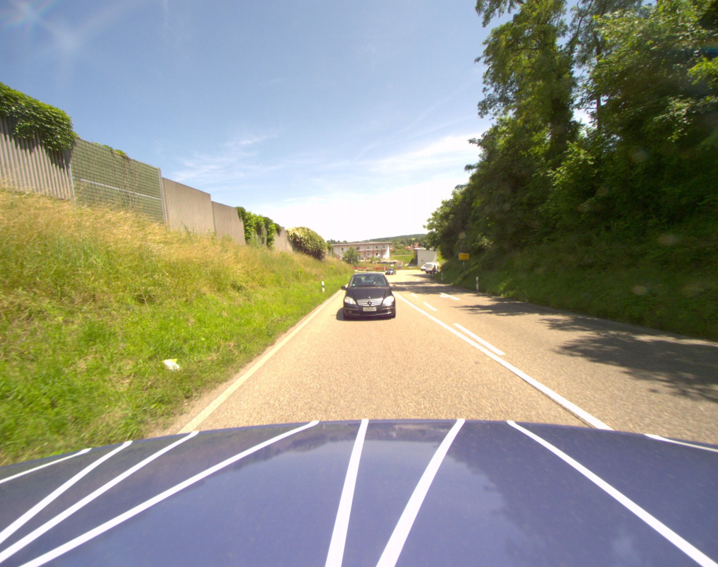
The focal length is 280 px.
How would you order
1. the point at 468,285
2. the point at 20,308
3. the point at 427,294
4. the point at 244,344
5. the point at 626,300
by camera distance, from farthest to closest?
the point at 468,285 > the point at 427,294 > the point at 626,300 > the point at 244,344 > the point at 20,308

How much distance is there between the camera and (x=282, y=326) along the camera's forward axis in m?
8.68

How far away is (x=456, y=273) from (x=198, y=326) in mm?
29501

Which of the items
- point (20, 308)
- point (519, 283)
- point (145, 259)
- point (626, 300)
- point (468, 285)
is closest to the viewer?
point (20, 308)

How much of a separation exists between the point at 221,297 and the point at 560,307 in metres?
12.5

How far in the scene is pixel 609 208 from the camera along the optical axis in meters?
11.7

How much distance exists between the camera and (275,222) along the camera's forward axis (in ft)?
103

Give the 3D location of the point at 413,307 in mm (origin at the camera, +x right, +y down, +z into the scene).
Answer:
(2509, 1082, 12853)

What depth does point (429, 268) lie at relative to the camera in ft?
221

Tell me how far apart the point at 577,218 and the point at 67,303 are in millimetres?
16792

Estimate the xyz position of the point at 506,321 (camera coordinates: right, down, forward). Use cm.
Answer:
(457, 118, 866)

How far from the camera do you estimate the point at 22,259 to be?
4.28 meters

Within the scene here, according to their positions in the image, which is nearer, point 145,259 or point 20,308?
point 20,308

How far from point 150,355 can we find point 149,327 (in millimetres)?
1495

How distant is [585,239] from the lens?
13165 millimetres

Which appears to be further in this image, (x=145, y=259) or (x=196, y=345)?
(x=145, y=259)

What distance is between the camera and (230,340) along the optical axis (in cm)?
643

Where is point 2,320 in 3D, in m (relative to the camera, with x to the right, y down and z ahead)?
(-4.59, 0.47, 3.78)

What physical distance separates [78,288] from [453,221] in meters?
43.5

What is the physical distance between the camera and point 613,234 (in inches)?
424

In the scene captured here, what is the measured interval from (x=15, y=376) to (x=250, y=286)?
932cm

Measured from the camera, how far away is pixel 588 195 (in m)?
12.4

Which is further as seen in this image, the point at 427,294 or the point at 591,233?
the point at 427,294
